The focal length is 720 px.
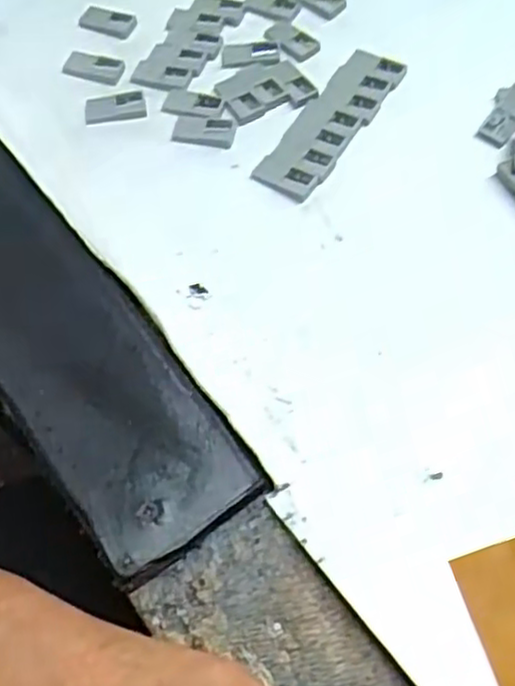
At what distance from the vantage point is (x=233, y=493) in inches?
9.62

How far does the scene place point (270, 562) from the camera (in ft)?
0.802

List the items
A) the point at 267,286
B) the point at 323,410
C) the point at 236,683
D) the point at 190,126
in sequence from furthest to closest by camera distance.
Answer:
the point at 190,126
the point at 267,286
the point at 323,410
the point at 236,683

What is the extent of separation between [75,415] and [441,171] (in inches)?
7.31

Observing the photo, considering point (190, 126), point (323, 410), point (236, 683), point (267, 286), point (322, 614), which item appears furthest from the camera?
point (190, 126)

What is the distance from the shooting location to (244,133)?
330mm

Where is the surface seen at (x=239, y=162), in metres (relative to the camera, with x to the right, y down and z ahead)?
(-0.008, -0.081, 0.322)

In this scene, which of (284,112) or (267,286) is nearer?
(267,286)

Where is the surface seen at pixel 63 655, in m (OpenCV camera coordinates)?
(-0.056, 0.091, 0.208)

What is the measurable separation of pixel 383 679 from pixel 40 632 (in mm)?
107

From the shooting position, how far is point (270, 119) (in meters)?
0.333

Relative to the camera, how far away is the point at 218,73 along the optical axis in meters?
0.349

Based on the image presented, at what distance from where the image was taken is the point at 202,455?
0.251 metres

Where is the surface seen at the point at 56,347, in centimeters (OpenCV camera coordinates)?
(-7.6, 0.2, 27.2)

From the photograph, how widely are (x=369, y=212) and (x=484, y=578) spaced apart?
15.1cm

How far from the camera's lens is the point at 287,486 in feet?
0.823

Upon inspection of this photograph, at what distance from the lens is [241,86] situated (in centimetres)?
34.3

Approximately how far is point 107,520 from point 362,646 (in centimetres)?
9.3

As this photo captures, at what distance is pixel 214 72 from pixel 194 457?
7.78 inches

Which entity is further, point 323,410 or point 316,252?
point 316,252

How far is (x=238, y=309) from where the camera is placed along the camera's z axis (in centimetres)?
29.0

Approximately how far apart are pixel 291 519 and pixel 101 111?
214 mm

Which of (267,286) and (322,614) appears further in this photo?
(267,286)
